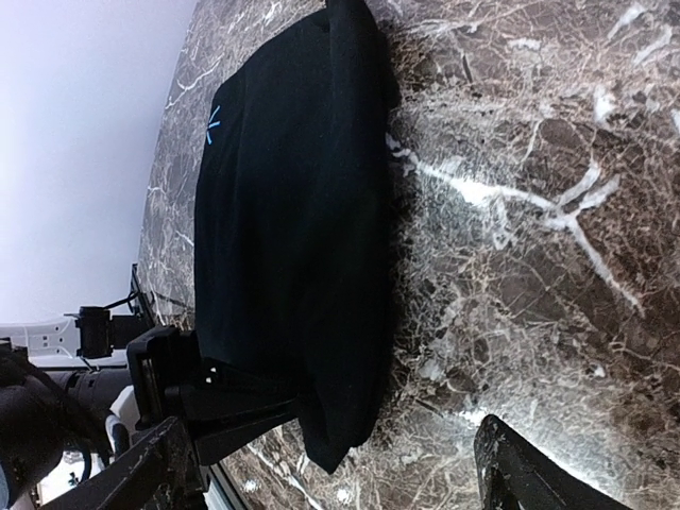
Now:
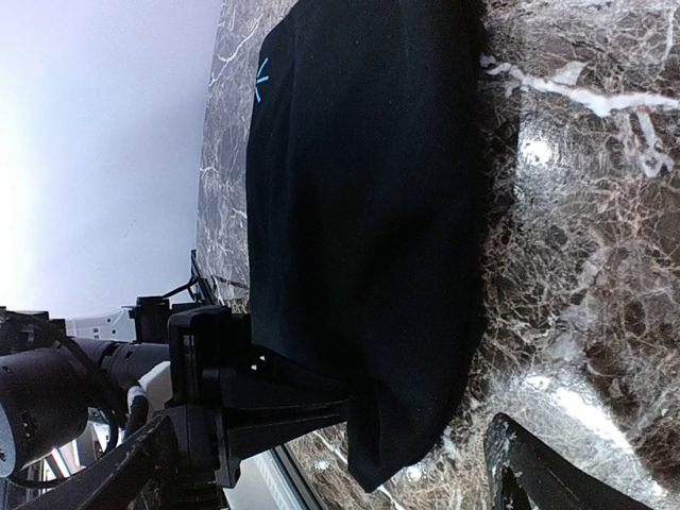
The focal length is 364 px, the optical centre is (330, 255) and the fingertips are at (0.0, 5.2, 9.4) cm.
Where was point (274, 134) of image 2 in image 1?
[222, 170]
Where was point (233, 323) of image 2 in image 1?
[182, 342]
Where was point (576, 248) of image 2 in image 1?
[441, 296]
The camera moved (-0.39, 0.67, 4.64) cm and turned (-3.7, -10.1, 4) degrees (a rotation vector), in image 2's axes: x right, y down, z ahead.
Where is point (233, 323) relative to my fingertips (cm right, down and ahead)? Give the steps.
In image 1: (182, 342)
Lens distortion: too large to triangulate
Depth ≈ 20.4 cm
Right of the camera ≈ -5.6 cm
Down from the camera ≈ 3.9 cm
From the fingertips = (right, down, depth) − fingertips = (-5.6, 3.9, 20.4) − (0.0, 5.2, 9.4) = (-5.6, -1.3, 11.0) cm
Between the fingers? no
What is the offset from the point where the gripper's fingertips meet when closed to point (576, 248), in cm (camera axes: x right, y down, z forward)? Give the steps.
In image 1: (441, 296)
Lens distortion: too large to triangulate
Depth ≈ 10.3 cm
Right of the camera ≈ 8.2 cm
Down from the camera ≈ -0.3 cm
From the fingertips = (right, down, depth) − fingertips = (8.2, -0.3, 10.3) − (0.0, 5.2, 9.4) = (8.2, -5.5, 0.9) cm
Between the fingers? no
